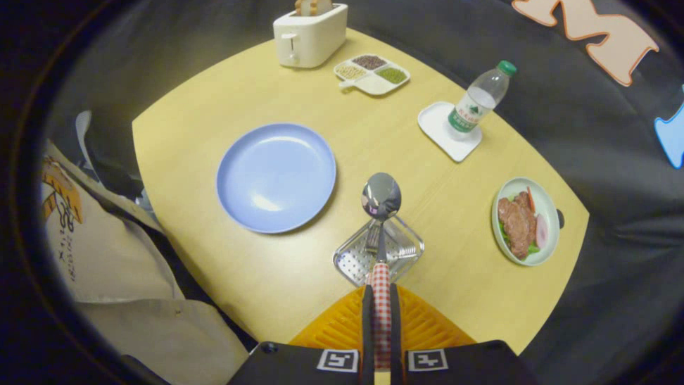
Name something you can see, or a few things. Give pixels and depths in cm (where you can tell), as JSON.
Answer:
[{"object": "wire cutlery holder", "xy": [357, 255]}, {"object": "orange ribbed mat", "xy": [422, 324]}, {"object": "table", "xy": [380, 139], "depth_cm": 42.7}, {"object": "blue plate", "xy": [276, 177], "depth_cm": 39.3}, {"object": "spoon", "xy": [381, 217]}]

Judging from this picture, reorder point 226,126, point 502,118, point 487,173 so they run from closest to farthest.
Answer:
point 487,173
point 226,126
point 502,118

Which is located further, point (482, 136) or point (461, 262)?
point (482, 136)

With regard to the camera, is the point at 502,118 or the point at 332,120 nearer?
the point at 332,120

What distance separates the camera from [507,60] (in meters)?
0.38

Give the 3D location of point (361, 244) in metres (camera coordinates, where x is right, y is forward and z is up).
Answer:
(0.028, 0.345, -0.091)

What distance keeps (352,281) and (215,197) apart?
299 mm

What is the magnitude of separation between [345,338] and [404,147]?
1.318 ft

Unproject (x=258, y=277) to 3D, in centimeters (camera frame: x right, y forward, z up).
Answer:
(-14.4, 34.0, -15.7)

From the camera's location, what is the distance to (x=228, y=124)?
450 mm

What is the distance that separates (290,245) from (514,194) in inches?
17.36

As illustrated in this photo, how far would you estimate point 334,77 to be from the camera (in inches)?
19.40

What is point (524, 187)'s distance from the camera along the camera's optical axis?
37.0 cm

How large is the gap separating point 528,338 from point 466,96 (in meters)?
0.58

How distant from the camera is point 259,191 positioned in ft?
1.26

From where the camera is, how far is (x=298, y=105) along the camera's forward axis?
0.46 meters

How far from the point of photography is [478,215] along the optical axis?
369 millimetres

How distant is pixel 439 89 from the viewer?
0.49 metres
